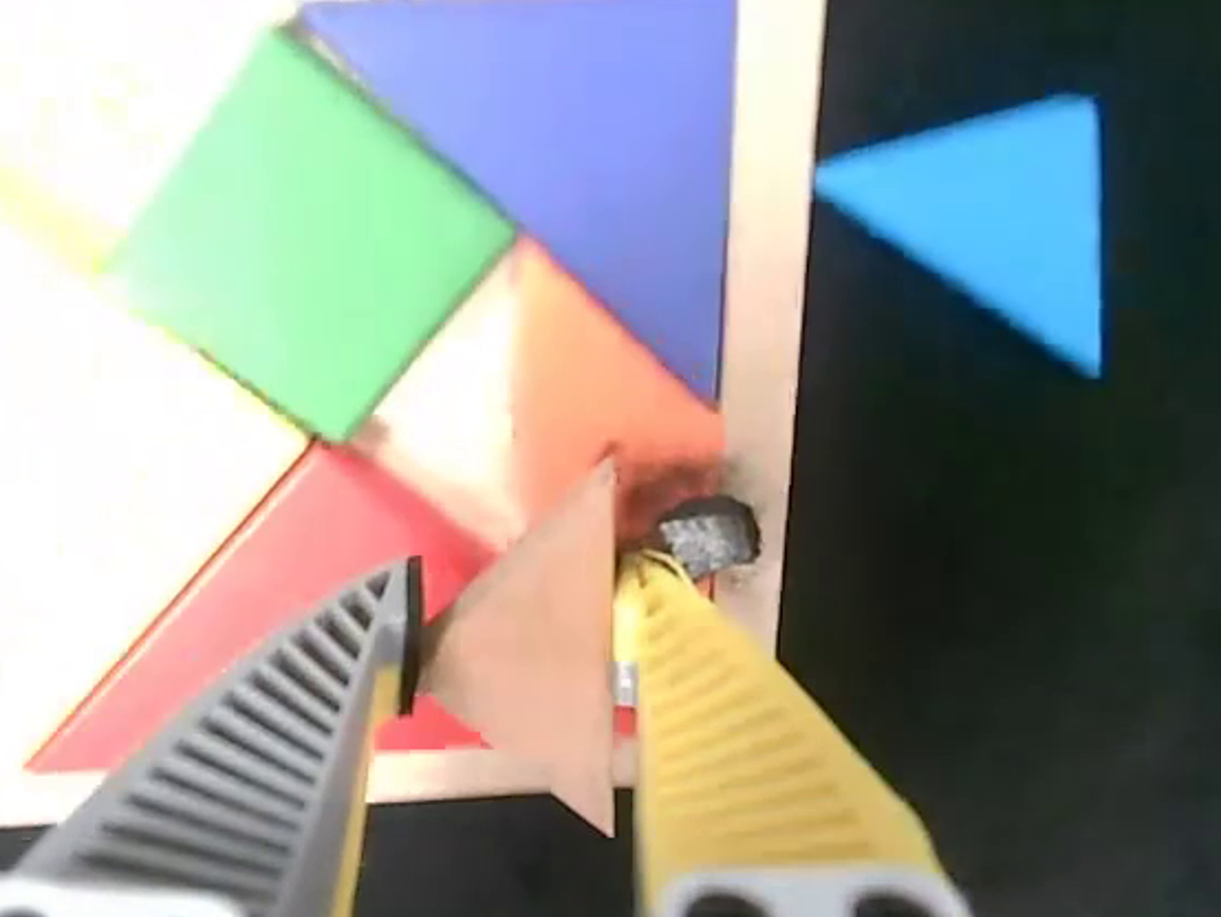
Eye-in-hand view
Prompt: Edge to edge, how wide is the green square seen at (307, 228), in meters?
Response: About 0.035 m.

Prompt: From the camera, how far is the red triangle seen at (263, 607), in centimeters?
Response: About 13.6 cm.

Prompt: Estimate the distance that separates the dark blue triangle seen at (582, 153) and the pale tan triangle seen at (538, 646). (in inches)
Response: About 2.1 in.

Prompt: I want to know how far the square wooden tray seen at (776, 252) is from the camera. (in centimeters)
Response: About 11.8 cm.

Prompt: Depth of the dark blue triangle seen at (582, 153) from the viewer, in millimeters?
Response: About 112 mm.

